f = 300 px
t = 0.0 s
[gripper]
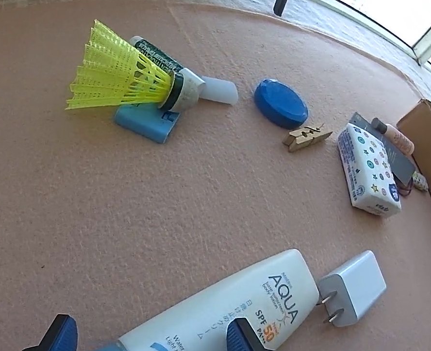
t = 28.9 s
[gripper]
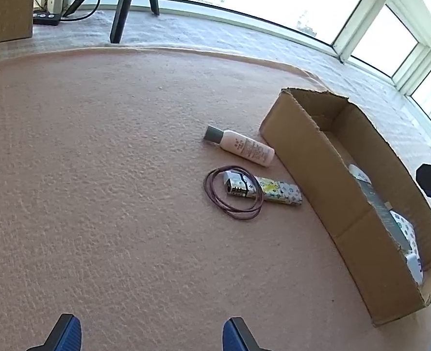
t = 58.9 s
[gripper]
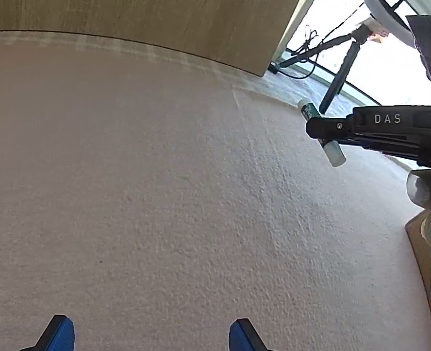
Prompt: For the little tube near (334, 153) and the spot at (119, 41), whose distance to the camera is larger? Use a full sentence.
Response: From the camera's viewpoint, the farther of the little tube near (334, 153) and the spot at (119, 41) is the spot at (119, 41).

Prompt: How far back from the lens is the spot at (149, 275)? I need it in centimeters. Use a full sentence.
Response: Measured from the camera, the spot at (149, 275) is 20.3 cm away.

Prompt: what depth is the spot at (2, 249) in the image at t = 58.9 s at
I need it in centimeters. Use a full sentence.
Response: The spot at (2, 249) in the image at t = 58.9 s is at a depth of 16.5 cm.

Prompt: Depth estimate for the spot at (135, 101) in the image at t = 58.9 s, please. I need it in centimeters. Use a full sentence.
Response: Looking through the camera, the spot at (135, 101) in the image at t = 58.9 s is about 32.9 cm away.

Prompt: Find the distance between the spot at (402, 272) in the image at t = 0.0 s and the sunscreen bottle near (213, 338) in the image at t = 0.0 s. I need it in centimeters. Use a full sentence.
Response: The direct distance between the spot at (402, 272) in the image at t = 0.0 s and the sunscreen bottle near (213, 338) in the image at t = 0.0 s works out to 24.9 cm.

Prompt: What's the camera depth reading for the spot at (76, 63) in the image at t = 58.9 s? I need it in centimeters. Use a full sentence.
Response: The distance from the camera to the spot at (76, 63) in the image at t = 58.9 s is 34.2 cm.

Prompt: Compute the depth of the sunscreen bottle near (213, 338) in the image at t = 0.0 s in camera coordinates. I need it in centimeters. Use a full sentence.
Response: The sunscreen bottle near (213, 338) in the image at t = 0.0 s lies at roughly 11.7 cm from the camera.

